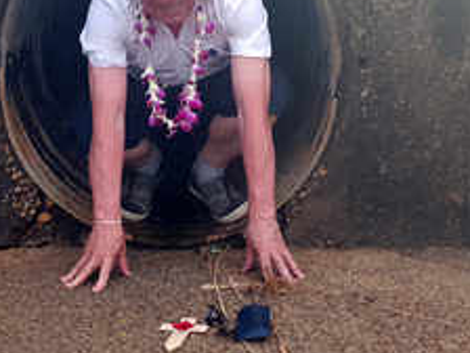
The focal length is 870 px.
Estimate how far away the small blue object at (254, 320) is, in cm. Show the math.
Endpoints: (234, 326), (271, 326)
True size ≈ 12.6 cm
Size in the image = 271 - 234 = 37 px
Depth = focal length · true size / size in the image = 870 · 12.6 / 37 = 296.3 cm
